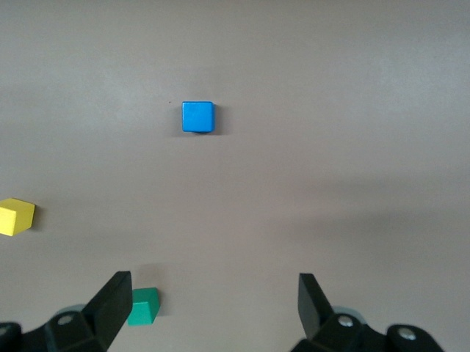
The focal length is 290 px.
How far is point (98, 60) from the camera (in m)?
0.50
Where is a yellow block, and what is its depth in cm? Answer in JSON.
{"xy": [17, 213], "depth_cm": 50.6}
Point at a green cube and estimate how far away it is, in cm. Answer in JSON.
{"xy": [145, 304], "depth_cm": 53.1}
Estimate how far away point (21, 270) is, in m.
0.58
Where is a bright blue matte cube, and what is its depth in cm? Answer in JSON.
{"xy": [198, 113], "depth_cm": 46.5}
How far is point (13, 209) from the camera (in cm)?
50.7
